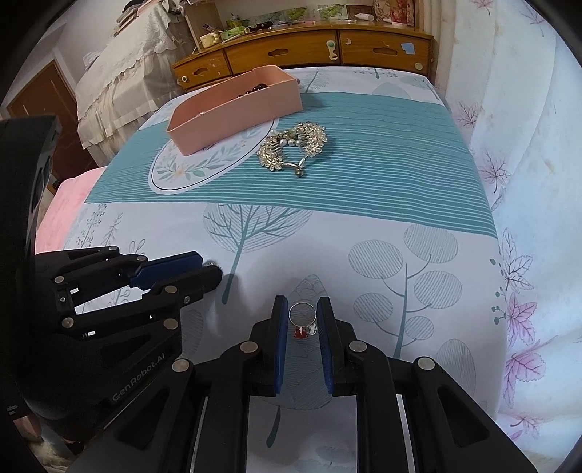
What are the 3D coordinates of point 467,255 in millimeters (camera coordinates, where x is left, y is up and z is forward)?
(-124, -4, 132)

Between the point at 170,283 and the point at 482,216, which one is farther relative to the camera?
the point at 482,216

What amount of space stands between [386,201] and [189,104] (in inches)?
13.63

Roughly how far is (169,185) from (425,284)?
0.919ft

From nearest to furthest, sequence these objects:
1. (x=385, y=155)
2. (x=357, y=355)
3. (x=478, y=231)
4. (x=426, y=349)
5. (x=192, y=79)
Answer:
1. (x=357, y=355)
2. (x=426, y=349)
3. (x=478, y=231)
4. (x=385, y=155)
5. (x=192, y=79)

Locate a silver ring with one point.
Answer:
(302, 315)

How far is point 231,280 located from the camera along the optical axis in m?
0.156

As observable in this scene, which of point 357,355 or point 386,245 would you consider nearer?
point 357,355

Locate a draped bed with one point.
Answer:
[116,84]

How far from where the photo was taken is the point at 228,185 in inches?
8.04

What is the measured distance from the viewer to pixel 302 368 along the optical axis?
0.396 feet

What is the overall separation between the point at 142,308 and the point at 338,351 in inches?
3.54

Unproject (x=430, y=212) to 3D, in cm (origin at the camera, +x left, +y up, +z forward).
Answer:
(-10.4, 3.1, 15.5)

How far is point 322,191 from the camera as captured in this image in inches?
7.08

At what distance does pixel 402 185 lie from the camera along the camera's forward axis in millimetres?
170

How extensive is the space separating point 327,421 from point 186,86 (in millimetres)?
1341

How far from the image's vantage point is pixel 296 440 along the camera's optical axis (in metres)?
0.099

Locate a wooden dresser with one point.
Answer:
[302,47]

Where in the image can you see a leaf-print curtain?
[527, 146]

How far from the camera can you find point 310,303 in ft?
0.453

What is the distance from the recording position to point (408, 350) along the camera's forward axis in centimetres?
11.3
